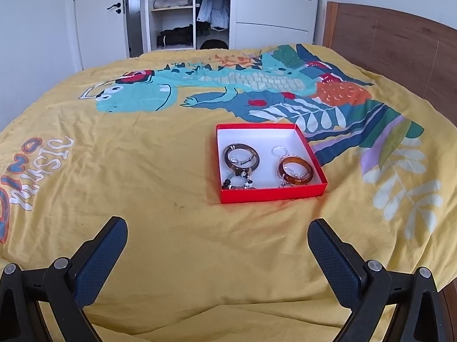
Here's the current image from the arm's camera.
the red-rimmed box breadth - 8.3 inches
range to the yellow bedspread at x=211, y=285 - 9.9 inches
